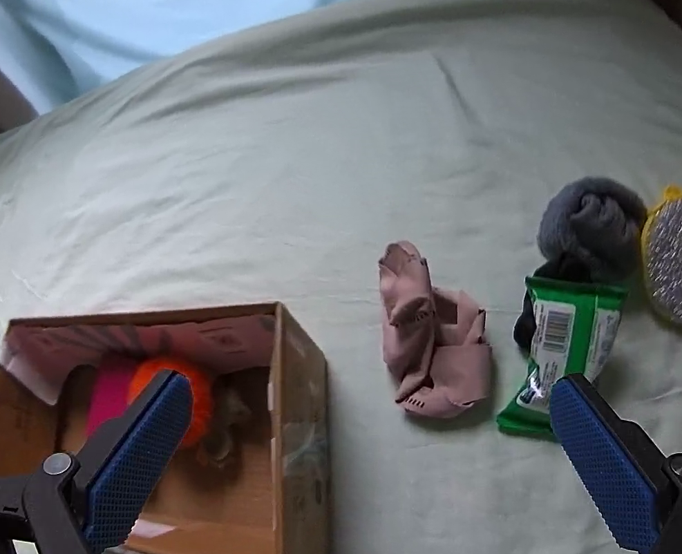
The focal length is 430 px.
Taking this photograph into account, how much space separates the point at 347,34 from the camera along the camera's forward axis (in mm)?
544

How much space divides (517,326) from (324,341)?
156 millimetres

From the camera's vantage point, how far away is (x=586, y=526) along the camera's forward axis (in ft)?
0.723

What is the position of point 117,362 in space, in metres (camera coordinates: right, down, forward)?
(-0.202, 0.077, 0.341)

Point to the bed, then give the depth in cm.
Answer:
(304, 161), 46.5 cm

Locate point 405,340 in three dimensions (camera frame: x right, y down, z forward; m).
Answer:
(0.047, 0.047, 0.309)

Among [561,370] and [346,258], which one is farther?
[346,258]

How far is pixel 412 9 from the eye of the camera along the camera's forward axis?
1.729ft

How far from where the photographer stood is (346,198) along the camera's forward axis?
1.383ft

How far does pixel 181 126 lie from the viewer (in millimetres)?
565

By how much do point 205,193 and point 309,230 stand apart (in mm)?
155

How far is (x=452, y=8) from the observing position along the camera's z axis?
0.516 m

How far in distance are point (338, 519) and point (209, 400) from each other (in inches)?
5.10

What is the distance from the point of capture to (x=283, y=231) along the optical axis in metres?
0.421

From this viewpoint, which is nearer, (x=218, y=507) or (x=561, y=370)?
(x=561, y=370)

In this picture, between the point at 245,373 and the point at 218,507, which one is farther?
the point at 245,373

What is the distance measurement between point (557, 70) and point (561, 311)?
363 mm

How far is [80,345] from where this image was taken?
0.350 metres
